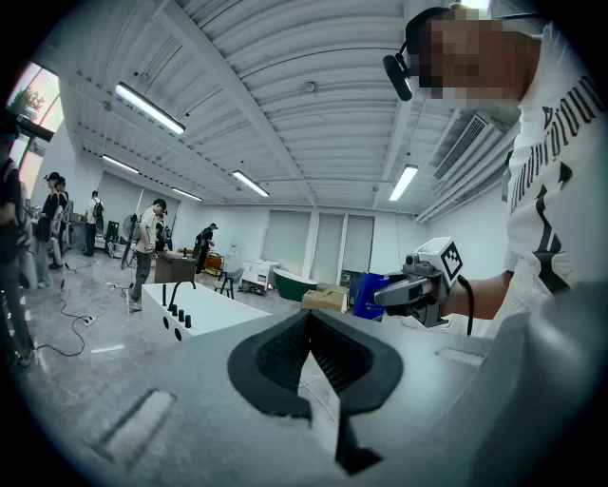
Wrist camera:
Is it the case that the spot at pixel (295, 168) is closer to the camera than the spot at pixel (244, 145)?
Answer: no
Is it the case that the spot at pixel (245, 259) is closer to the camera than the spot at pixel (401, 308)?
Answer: no
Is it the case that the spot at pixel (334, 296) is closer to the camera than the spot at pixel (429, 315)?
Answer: no
